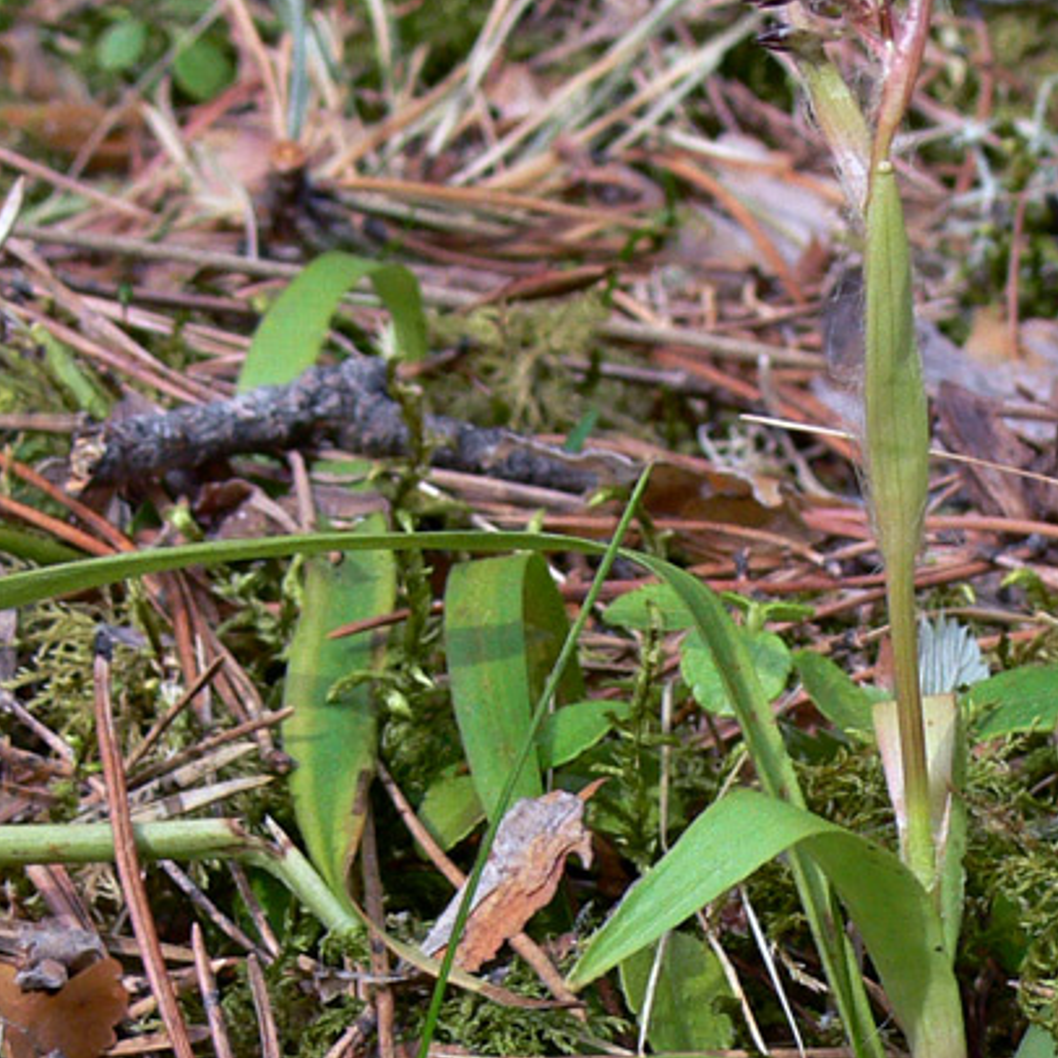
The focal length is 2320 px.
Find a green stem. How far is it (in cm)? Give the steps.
Pixel: (900, 486)
Endpoints: (879, 157), (926, 887)
Apparent span = sqrt((926 - 879)**2 + (887 - 157)**2) = 732 px
Physical span ~ 6.2 cm
Distance from the camera = focal length * physical span / apparent span = 2320 * 6.2 / 732 = 19.7 cm
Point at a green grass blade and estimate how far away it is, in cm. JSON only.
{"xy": [785, 788], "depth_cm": 21.3}
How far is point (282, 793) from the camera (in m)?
0.252
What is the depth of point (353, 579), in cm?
26.8
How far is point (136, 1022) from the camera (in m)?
0.242
